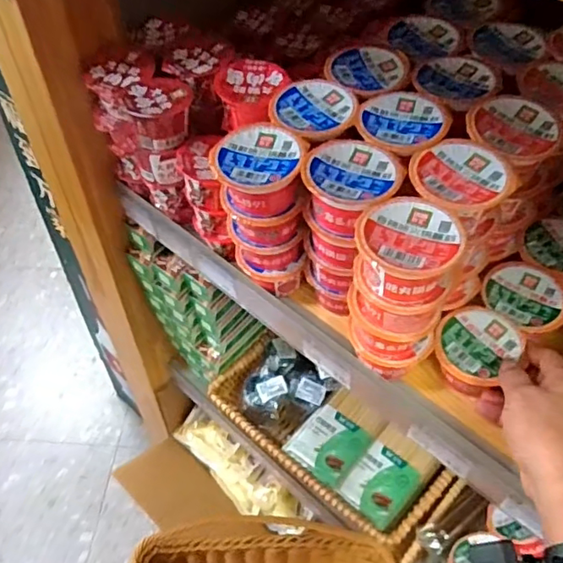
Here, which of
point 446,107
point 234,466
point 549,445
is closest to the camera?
point 549,445

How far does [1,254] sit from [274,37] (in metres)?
1.63

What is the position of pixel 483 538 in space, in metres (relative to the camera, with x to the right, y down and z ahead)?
(0.245, 0.312, 0.676)

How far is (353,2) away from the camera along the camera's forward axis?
685 millimetres

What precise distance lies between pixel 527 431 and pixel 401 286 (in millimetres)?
129

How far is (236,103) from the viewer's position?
1.658 feet

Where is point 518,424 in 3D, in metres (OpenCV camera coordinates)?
(0.164, 0.099, 0.383)

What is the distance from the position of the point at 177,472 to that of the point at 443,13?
87.2cm

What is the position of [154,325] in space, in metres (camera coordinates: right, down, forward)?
(-0.203, 0.071, 0.885)

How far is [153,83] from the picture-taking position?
0.54 m

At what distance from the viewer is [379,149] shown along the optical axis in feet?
1.46

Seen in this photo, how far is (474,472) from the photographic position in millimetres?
479

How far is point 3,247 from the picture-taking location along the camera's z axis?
1.96m

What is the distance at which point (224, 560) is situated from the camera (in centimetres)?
75.8

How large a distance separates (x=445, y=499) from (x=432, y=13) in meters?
0.59

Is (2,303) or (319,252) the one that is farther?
(2,303)

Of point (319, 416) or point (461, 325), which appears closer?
point (461, 325)

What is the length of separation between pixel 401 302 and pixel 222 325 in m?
0.42

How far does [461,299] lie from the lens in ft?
1.64

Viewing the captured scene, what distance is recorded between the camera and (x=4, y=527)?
1344 millimetres

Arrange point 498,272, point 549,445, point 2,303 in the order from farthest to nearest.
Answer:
point 2,303 → point 498,272 → point 549,445

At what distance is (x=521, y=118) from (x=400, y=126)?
100mm

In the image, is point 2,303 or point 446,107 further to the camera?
point 2,303
